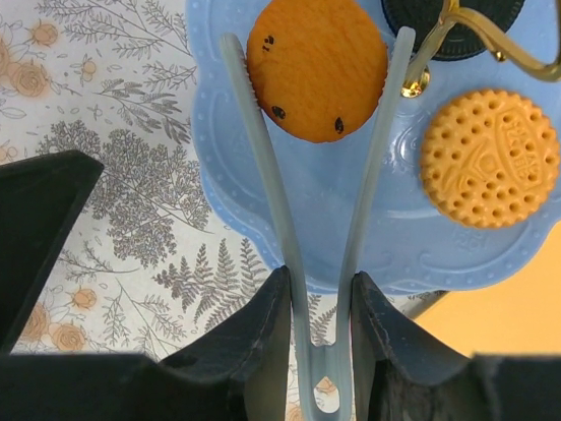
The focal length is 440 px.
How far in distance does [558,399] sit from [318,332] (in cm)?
35.0

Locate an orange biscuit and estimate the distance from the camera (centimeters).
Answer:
(317, 61), 12.2 centimeters

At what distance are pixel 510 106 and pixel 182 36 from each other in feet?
0.968

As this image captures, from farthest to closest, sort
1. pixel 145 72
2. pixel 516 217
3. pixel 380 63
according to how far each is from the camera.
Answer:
pixel 145 72 → pixel 516 217 → pixel 380 63

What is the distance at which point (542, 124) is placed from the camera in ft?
0.453

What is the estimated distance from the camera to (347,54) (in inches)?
4.75

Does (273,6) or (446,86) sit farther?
(446,86)

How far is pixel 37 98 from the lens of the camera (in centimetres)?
38.6

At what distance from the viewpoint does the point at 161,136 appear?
375 mm

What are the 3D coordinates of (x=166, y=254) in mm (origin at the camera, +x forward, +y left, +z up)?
(381, 95, -38)

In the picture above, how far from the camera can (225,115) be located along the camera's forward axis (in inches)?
6.31

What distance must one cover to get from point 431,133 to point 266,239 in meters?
0.068

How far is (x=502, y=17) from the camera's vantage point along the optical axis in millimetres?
136

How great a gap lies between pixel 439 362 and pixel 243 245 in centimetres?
30.8

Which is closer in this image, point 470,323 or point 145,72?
point 470,323

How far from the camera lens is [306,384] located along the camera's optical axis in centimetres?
15.2

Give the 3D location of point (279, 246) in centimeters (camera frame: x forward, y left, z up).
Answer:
(15.4, 0.0, -1.3)

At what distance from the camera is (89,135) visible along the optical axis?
0.382 metres
